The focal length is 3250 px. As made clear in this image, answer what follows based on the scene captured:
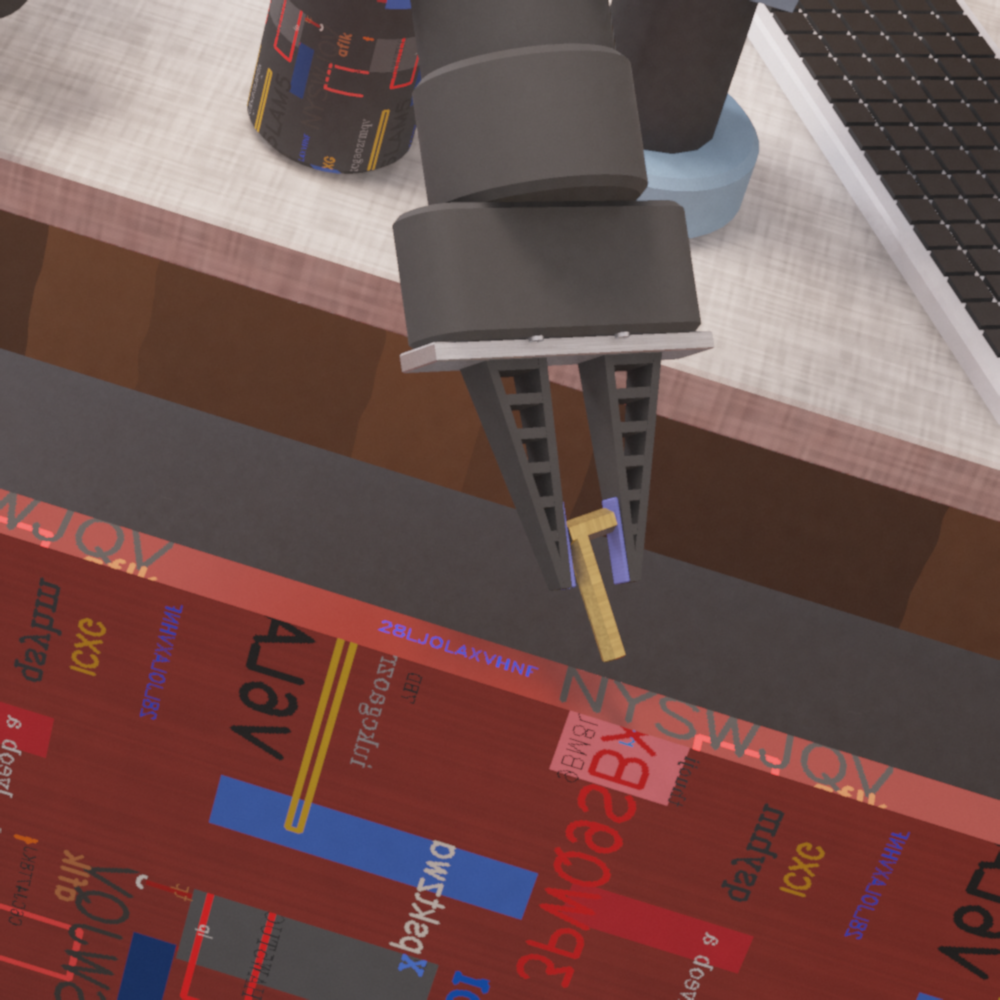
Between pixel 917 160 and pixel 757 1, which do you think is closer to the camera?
pixel 757 1

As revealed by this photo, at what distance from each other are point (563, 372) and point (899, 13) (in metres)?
0.35

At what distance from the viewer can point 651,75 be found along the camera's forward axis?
1.43 m

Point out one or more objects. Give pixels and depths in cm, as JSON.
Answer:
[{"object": "hex key", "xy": [592, 579], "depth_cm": 101.7}]

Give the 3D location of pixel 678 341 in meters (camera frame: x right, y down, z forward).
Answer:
(0.057, -0.051, 1.044)

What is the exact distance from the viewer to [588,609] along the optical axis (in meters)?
1.02

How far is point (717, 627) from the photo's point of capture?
2281mm

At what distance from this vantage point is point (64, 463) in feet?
7.37

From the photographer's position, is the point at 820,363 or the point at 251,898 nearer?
the point at 251,898

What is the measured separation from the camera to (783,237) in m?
1.49

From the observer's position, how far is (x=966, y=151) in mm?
1556

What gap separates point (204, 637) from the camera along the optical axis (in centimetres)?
104.0

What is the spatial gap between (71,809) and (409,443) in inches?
48.02

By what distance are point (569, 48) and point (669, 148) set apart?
44.9 cm

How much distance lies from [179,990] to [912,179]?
0.58 metres

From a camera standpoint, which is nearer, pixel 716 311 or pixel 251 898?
pixel 251 898

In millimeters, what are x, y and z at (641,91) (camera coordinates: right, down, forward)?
(62, -180, 1434)

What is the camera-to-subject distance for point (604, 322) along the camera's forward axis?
3.355 feet
